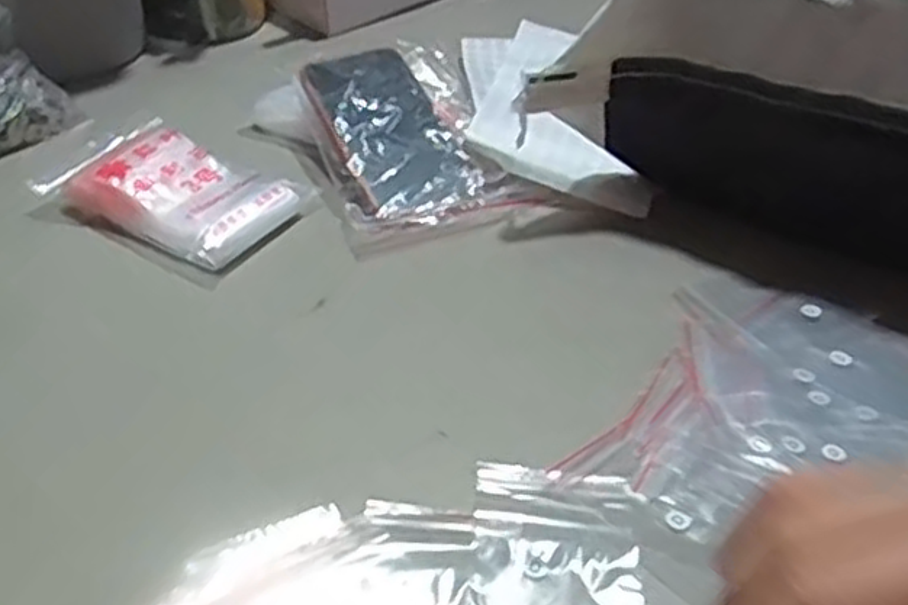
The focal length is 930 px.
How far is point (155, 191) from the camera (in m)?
0.582
